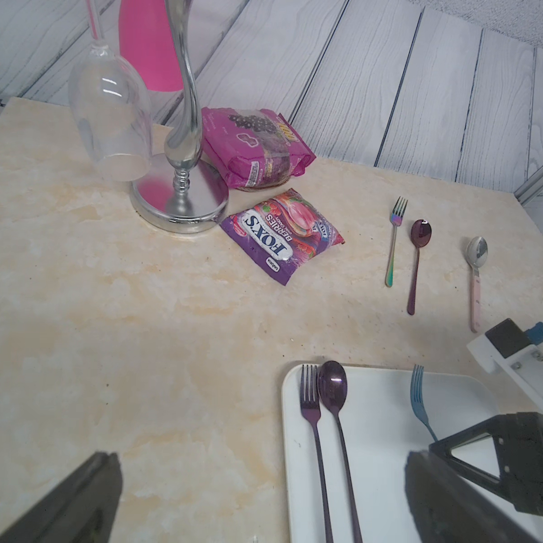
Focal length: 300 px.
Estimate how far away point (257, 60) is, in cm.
52.3
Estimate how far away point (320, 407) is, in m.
0.34
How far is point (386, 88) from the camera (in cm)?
58.9
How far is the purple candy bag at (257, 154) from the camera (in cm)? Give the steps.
Physical size ≈ 12.5 cm
Opposite edges: (257, 188), (259, 110)
Apparent size = √((259 - 257)² + (188 - 110)²) = 78 px
Depth = focal length · physical size / apparent size = 300 · 12.5 / 78 = 48.1 cm
